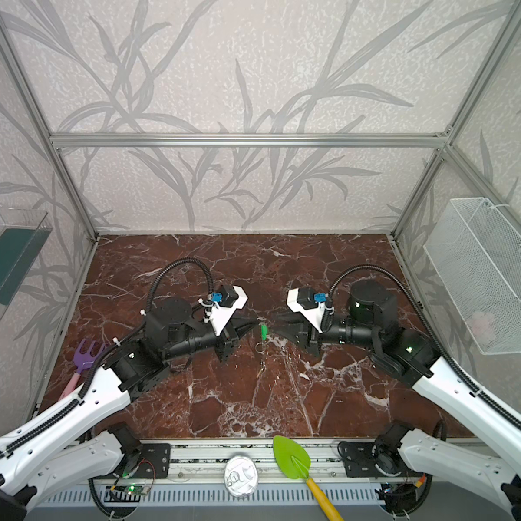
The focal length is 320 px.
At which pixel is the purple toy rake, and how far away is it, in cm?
(82, 361), 90.0 cm
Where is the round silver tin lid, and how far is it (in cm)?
(241, 473), 69.3 cm
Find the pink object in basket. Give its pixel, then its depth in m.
(483, 322), 0.751 m
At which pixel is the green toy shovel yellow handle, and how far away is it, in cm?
(291, 456), 74.4 cm
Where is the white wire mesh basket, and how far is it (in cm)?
(517, 304), 61.8 cm
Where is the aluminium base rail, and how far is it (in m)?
(163, 465), 0.744 m
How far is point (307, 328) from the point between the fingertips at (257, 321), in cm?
10.8
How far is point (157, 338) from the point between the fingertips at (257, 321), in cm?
22.5
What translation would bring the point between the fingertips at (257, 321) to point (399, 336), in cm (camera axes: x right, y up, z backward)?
22.6, -0.3, 11.9
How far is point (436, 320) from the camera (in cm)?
106.1
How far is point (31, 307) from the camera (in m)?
0.916
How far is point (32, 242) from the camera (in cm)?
71.3
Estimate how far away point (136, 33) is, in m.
0.771
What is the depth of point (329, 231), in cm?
127.3
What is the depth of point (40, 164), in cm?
95.1
